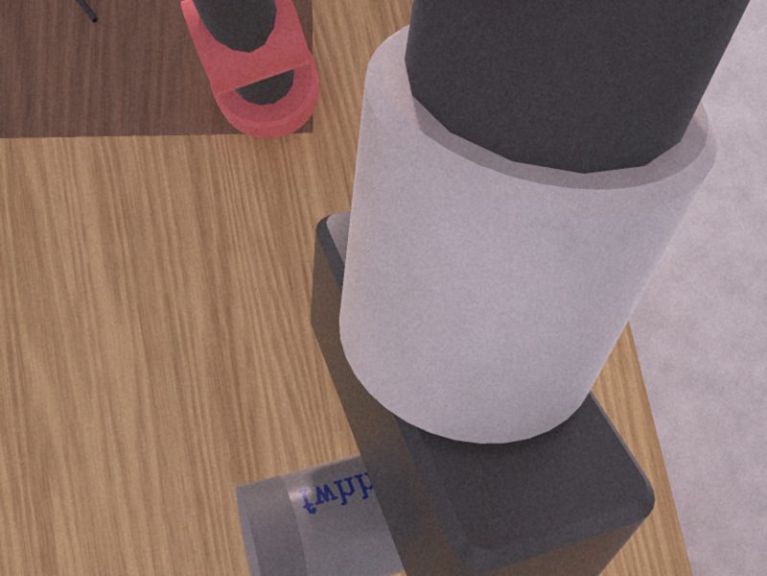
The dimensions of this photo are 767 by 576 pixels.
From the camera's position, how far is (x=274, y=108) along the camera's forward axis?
65.6cm

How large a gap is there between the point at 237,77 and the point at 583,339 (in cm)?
47.7

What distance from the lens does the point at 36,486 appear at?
645 millimetres

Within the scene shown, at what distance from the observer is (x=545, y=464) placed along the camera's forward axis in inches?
7.07

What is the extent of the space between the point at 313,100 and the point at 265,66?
0.334 feet

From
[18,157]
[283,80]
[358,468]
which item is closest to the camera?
[358,468]

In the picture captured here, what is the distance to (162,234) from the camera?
2.219 feet

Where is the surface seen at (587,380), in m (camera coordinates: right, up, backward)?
(0.048, -0.022, -0.173)

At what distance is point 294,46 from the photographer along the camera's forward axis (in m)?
0.56

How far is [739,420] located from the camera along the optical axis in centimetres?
128.8

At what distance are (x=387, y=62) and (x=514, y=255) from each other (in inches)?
1.83

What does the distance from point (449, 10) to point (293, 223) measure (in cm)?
56.6

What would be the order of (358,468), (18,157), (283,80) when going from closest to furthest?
(358,468), (283,80), (18,157)

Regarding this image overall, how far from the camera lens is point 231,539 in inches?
25.17

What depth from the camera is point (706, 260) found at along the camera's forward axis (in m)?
1.33

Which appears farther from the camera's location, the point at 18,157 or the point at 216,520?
the point at 18,157

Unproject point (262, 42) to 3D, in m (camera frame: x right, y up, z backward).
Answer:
(-0.091, 0.184, -0.550)

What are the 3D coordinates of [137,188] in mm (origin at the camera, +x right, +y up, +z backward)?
(-229, 92, -682)

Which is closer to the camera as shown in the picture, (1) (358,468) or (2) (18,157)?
(1) (358,468)

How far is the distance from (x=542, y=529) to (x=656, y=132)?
0.304 ft

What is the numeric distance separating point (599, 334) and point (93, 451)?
59.4cm

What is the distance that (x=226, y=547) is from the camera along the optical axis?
63.8cm
